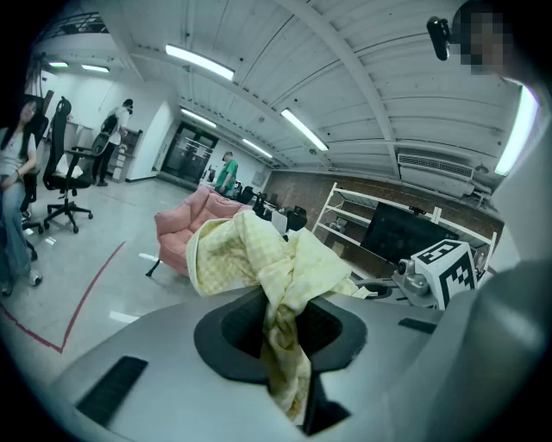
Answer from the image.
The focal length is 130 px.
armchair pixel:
(186, 227)
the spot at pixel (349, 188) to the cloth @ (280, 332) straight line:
3.6 metres
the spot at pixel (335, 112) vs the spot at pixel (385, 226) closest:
the spot at pixel (385, 226)
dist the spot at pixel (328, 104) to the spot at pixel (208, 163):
5.1 metres
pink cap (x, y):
no pink cap in this image
